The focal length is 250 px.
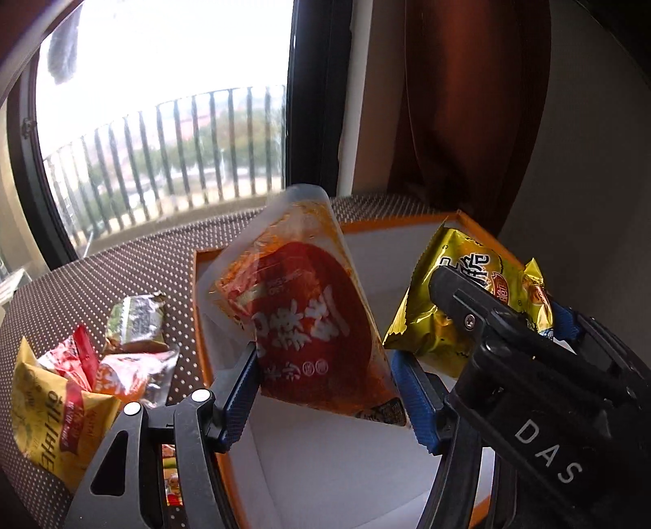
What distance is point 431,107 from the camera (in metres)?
0.33

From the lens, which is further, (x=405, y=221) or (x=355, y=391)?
(x=405, y=221)

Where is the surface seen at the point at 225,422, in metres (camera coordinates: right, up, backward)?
(-0.033, -0.045, -0.067)

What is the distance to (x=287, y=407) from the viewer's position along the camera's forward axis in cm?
21.3

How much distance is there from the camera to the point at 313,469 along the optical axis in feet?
0.56

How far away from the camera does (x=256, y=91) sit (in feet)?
1.43

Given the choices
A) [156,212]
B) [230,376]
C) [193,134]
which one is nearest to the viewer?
[230,376]

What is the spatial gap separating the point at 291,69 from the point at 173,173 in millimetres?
375

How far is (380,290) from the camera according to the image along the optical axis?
0.32 m

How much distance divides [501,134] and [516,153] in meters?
0.20

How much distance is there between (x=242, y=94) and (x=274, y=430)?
0.63m

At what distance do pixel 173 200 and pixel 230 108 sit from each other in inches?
10.92

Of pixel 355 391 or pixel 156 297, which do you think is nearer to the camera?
pixel 355 391

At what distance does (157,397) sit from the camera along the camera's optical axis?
0.587 feet

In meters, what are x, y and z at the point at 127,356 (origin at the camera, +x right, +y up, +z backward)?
(-0.218, -0.079, -0.196)

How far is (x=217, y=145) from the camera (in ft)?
1.63

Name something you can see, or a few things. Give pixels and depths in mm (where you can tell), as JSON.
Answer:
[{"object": "sauce pouch", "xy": [309, 325]}, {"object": "box", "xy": [285, 468], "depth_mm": 171}, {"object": "counter", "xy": [134, 268], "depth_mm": 329}]

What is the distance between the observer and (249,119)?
1.568 ft
